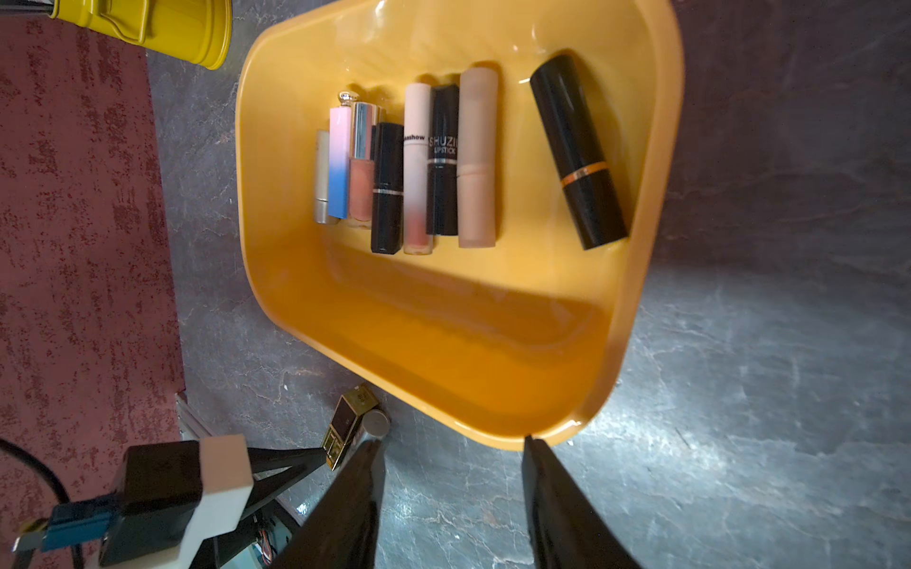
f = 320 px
Please tell me the depth of the lipstick near (586, 182) as seen from the camera.
13.7 centimeters
Distance between the lipstick near (586, 182) and the glossy orange storage box near (488, 334) please
9.7 centimeters
Along its longest axis, how long is the lipstick near (586, 182)?
7.8 centimeters
